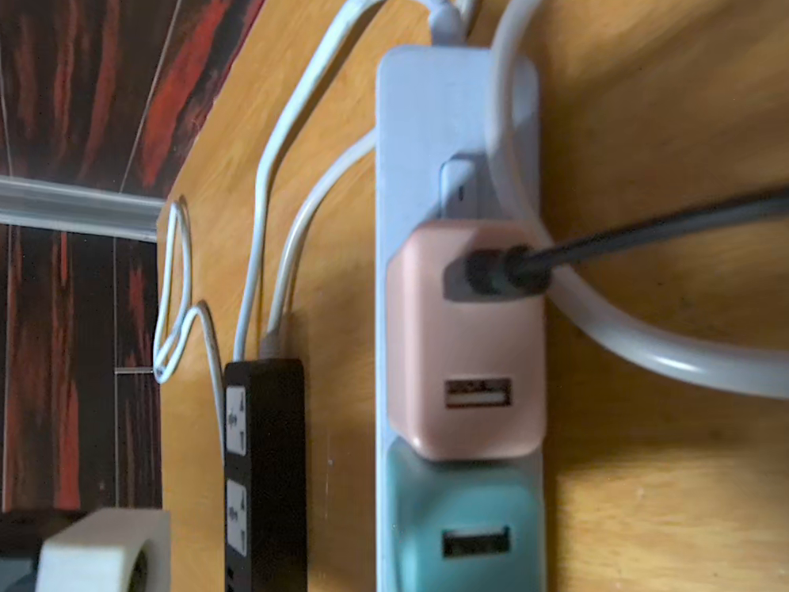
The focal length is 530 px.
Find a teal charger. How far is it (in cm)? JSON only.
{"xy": [464, 589], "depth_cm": 11.1}
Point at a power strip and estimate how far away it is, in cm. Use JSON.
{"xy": [432, 80], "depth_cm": 13.2}
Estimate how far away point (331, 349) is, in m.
0.266
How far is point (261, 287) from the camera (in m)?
0.350
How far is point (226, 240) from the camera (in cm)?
42.4
